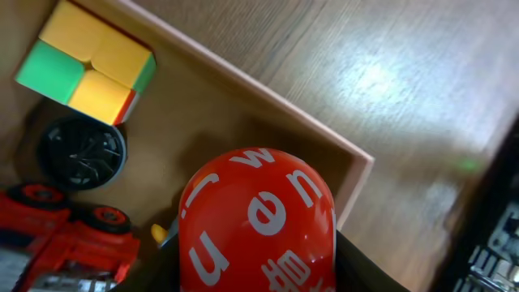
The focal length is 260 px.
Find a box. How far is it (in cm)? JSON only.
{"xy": [208, 113], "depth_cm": 21.4}
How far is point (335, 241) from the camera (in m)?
0.078
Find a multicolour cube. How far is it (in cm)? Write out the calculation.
Pixel: (89, 67)
Edges: (67, 105), (111, 27)
Size in the image = √((111 - 67)² + (105 - 27)²) = 90 px
True size ≈ 4.9 cm
Distance = focal length × true size / size in the image = 260 × 4.9 / 90 = 14.2 cm
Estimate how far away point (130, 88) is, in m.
0.151
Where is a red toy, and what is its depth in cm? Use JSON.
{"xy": [91, 242], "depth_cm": 16.3}
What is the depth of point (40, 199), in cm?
16.5
